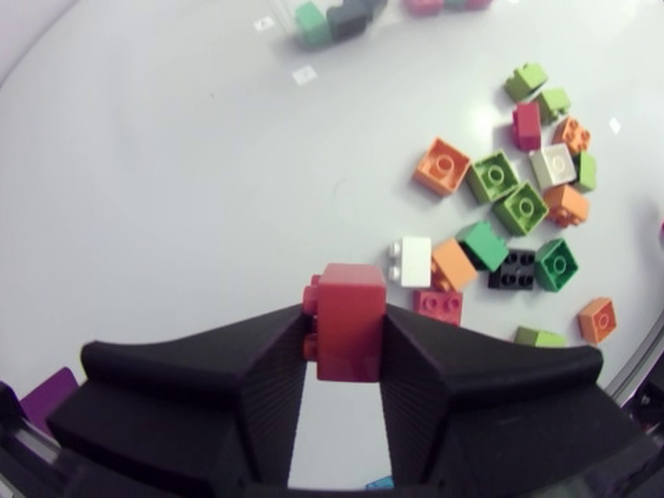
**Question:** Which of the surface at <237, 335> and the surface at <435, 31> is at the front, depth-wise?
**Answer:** The surface at <237, 335>

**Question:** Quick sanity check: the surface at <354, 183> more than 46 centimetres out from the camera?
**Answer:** No

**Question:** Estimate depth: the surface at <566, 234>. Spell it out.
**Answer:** Twenty-two centimetres

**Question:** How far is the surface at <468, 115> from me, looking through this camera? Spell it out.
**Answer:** Twenty-three centimetres

